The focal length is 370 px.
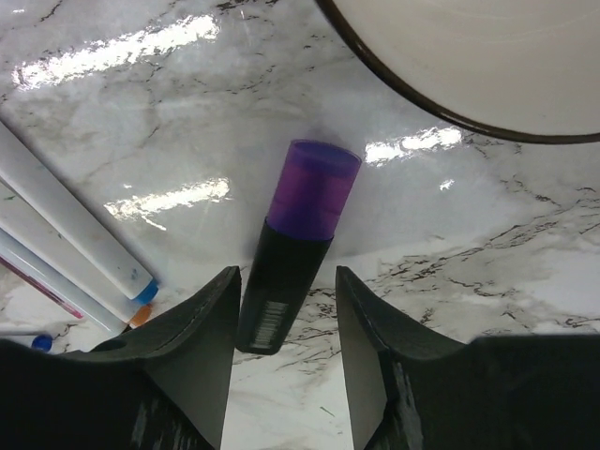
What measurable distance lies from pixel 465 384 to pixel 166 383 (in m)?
0.06

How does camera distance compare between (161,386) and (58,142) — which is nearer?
(161,386)

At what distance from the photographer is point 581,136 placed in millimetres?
68

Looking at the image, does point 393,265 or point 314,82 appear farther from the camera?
point 393,265

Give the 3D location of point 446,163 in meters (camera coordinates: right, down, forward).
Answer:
(0.054, -0.024, 0.137)

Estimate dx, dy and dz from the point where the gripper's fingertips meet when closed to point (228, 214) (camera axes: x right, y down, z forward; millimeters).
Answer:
(-24, -25, 0)

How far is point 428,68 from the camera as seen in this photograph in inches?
3.11

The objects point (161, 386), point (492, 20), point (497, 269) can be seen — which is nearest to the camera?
point (161, 386)

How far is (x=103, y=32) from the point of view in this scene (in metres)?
0.11

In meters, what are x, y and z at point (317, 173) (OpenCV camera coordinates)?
(0.005, -0.018, 0.123)

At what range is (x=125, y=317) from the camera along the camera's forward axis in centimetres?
16.3

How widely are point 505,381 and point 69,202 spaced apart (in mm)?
154

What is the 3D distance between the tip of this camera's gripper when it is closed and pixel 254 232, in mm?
23

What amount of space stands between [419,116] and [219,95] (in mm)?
69

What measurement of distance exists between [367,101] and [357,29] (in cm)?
7.0

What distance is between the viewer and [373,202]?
0.480 ft

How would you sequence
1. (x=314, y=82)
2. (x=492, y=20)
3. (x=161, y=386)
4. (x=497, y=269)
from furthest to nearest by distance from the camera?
1. (x=497, y=269)
2. (x=314, y=82)
3. (x=492, y=20)
4. (x=161, y=386)

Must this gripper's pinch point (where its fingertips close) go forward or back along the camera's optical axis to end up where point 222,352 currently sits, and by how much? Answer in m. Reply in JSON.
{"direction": "back", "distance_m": 0.035}

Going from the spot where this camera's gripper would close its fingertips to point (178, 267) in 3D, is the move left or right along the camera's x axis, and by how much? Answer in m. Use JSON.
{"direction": "left", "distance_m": 0.049}

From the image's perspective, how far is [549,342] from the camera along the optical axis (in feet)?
0.11

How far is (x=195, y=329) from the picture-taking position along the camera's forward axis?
0.285 feet

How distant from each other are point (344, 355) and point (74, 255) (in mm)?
116

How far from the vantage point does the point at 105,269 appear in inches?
5.88

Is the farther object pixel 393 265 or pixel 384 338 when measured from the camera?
pixel 393 265

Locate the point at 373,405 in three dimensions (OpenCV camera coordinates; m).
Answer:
(0.014, 0.036, 0.073)

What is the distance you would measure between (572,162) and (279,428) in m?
0.21

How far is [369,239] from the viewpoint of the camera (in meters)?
0.16
